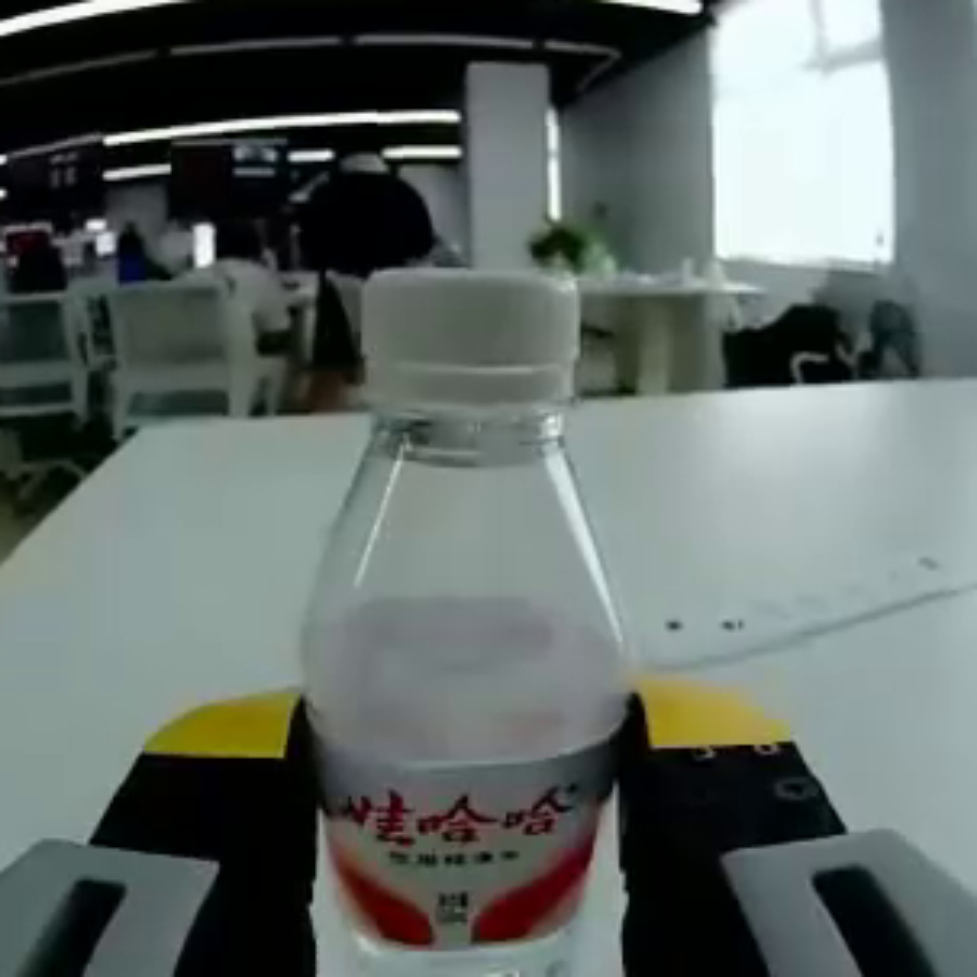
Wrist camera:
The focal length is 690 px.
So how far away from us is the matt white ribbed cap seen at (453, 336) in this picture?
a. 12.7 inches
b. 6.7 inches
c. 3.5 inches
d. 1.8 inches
c. 3.5 inches
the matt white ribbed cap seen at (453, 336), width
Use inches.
0.7 inches.
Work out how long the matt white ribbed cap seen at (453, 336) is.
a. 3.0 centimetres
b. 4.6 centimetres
a. 3.0 centimetres
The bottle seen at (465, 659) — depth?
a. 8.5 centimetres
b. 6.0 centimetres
a. 8.5 centimetres
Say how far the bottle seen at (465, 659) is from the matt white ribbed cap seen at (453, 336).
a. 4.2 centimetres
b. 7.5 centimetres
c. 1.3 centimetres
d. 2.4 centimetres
a. 4.2 centimetres
